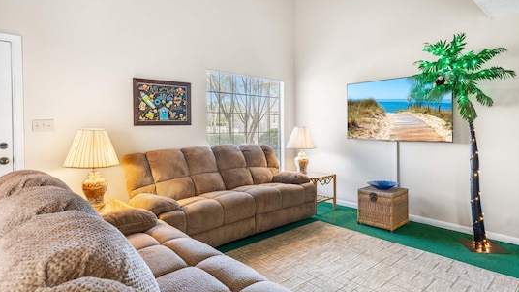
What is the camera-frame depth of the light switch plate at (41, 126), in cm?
275.8
